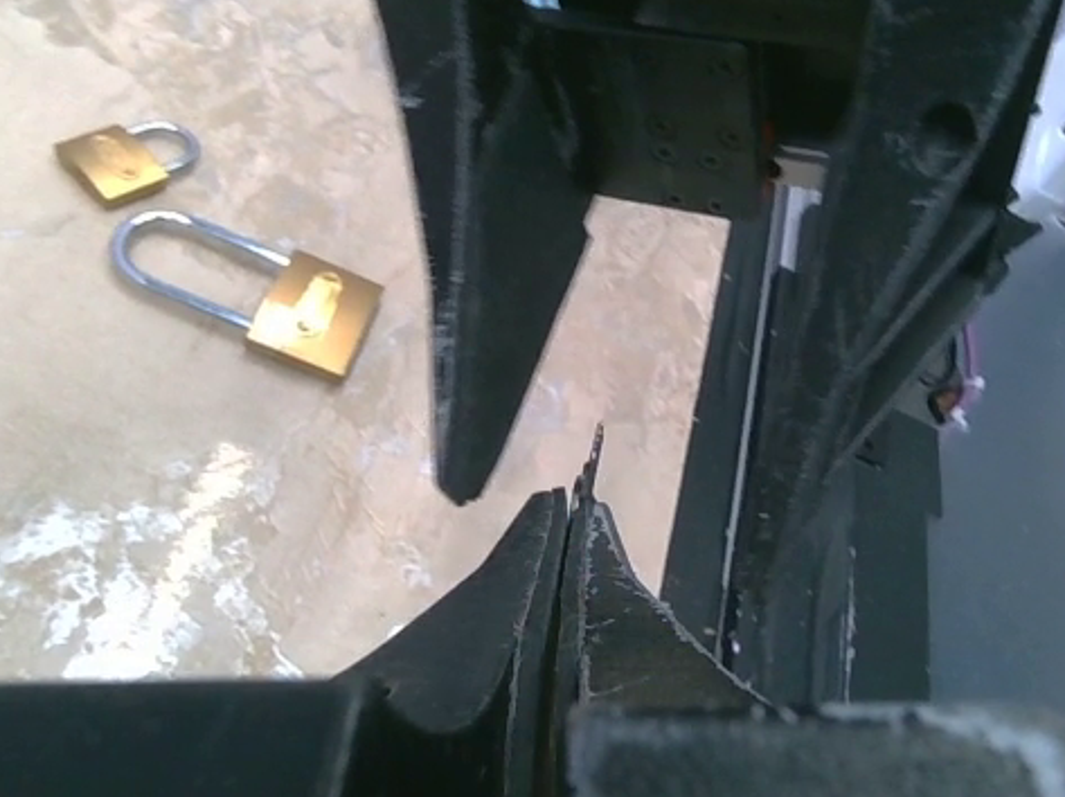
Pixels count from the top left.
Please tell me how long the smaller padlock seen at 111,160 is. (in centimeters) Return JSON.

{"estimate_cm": 6.0}

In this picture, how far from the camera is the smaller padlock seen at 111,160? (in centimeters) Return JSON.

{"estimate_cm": 39.7}

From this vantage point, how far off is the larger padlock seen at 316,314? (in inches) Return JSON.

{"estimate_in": 15.6}

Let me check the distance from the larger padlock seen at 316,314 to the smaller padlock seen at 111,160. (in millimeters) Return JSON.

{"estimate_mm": 118}

